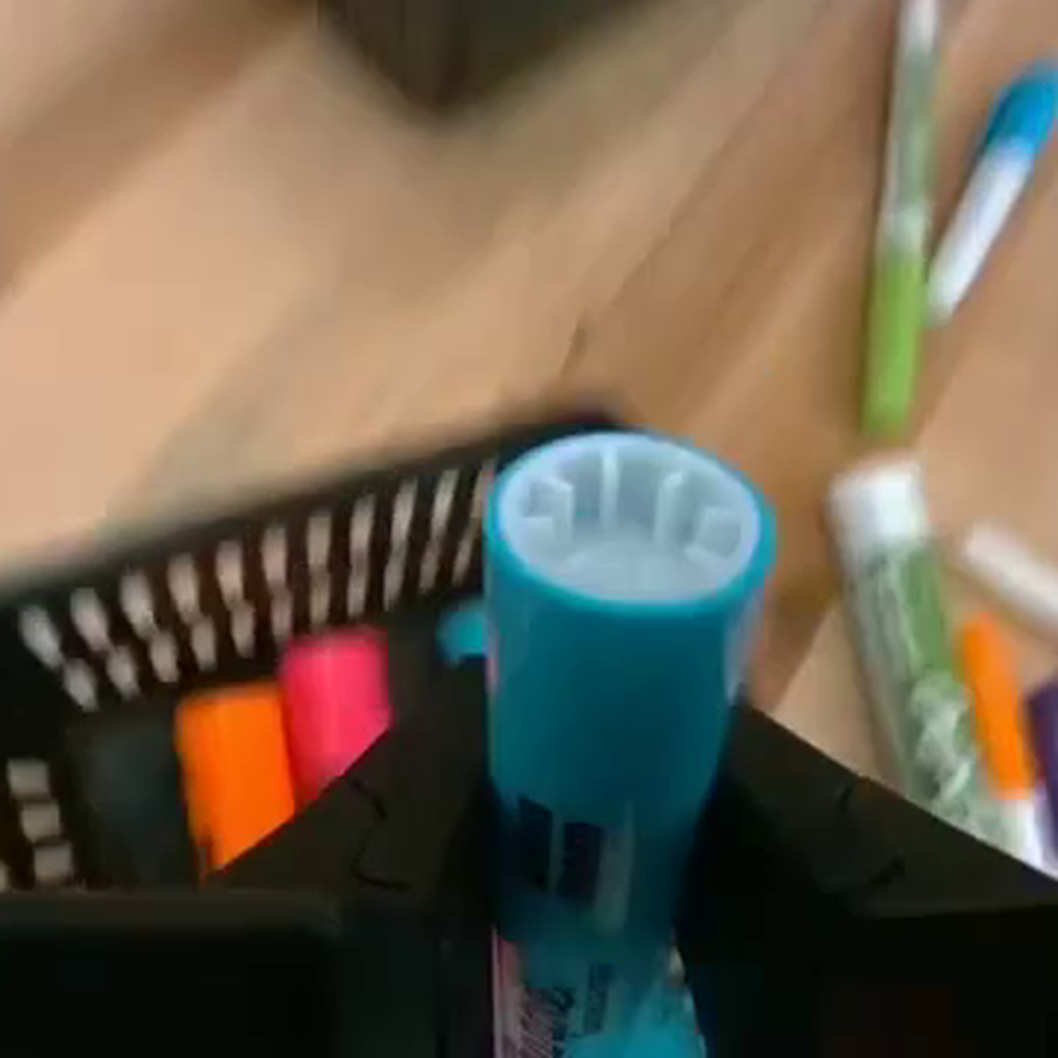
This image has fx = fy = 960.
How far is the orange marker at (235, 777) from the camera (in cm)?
15.4
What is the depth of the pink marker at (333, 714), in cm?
15.8
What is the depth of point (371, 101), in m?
0.218
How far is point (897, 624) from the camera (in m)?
0.192
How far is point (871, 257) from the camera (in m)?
0.235
